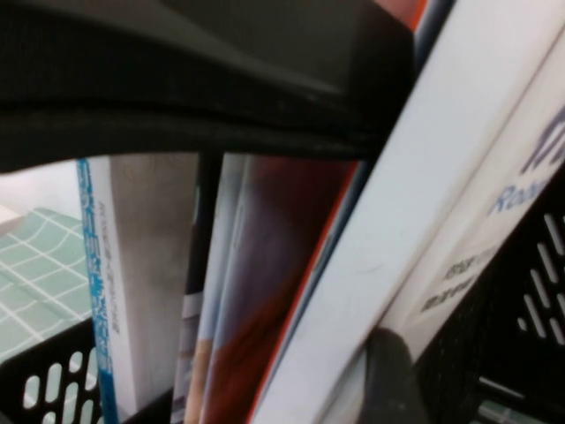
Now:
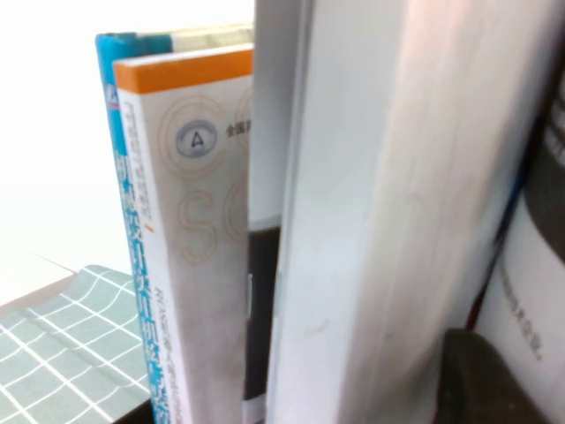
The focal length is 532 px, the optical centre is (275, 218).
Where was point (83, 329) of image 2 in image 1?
[29, 267]
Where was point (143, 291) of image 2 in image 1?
[89, 209]
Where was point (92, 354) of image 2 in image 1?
[37, 290]
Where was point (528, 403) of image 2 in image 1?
on the gripper
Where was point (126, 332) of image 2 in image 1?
[72, 272]
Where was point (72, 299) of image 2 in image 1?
[20, 239]
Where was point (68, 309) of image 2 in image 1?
[15, 248]
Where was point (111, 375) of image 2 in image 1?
[55, 310]
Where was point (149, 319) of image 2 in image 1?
[93, 235]
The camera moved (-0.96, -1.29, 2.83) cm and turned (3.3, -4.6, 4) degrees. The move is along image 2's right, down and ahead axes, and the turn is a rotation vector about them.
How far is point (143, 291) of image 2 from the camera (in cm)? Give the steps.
In image 1: (89, 209)
Lens distortion: small
With the camera's turn undone = (89, 209) rotated by (-3.3, 4.6, -4) degrees = (136, 251)
Disparity in y = 251 - 291 = -40 px
Pixels from centre = 251 - 218 = 33 px
Depth = (focal length * move down - pixels from centre * move ahead) / disparity = (532 * (-1.29) - 33 * 2.83) / (-40) = (-686.28 - 93.39) / (-40) = -779.67 / (-40) = 19.5 cm
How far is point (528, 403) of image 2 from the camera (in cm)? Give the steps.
In image 1: it moves with the camera, so can't triangulate
Estimated depth: about 8.4 cm
